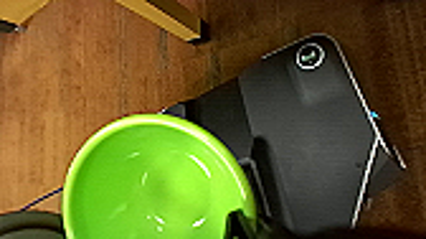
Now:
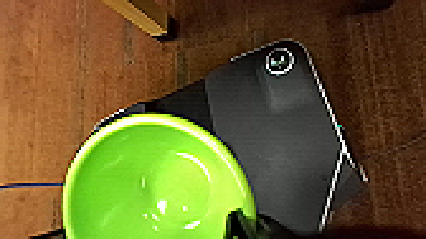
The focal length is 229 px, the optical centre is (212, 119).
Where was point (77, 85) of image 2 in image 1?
[120, 90]
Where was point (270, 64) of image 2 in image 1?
[300, 60]
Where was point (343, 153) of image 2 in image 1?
[378, 141]
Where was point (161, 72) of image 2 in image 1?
[195, 73]
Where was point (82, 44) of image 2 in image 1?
[122, 53]
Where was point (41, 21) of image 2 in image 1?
[88, 35]
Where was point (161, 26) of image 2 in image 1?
[194, 31]
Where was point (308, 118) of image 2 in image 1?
[341, 109]
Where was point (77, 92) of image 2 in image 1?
[121, 97]
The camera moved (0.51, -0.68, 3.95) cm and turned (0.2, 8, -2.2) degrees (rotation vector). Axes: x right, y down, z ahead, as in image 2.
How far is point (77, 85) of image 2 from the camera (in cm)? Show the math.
Same point in image 1: (120, 90)
Lens distortion: small
Corrected for the turn = (120, 90) rotated by (-0.2, -8, 2.2) degrees = (82, 84)
Disparity in x = 82 - 77 = 5 px, too small to triangulate
Estimated depth ≈ 114.2 cm
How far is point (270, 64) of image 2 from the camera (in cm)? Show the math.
Same point in image 1: (300, 60)
Lens distortion: small
Corrected for the turn = (300, 60) rotated by (-0.2, -8, 2.2) degrees = (267, 66)
Disparity in x = 267 - 270 = -3 px, too small to triangulate
Estimated depth ≈ 45.9 cm
